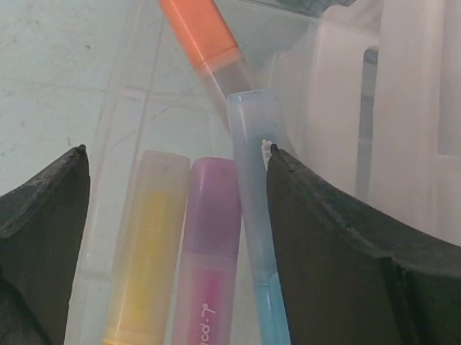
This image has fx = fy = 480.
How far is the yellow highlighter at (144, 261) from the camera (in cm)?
19.5
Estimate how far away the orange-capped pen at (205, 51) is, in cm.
22.5
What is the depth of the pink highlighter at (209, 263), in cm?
19.2
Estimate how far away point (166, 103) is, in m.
0.370
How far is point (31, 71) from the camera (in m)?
0.359
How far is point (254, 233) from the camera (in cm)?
18.9
